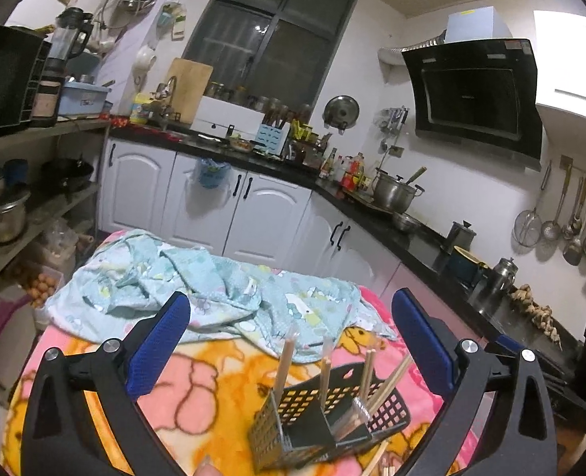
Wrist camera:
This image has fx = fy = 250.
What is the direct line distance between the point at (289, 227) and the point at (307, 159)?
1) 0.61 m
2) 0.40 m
1) 0.61 m
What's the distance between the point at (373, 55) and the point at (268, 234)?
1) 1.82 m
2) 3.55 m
1) 1.82 m
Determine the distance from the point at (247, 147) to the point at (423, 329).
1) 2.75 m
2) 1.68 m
2) 1.68 m
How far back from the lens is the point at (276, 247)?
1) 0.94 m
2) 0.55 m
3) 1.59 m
3) 1.59 m
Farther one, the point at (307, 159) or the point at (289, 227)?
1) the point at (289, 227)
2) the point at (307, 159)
2) the point at (307, 159)
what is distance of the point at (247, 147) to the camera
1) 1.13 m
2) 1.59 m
2) 1.59 m
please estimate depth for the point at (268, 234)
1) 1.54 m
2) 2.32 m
1) 1.54 m
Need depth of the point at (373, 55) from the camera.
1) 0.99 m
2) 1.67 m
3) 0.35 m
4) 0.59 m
2) 1.67 m
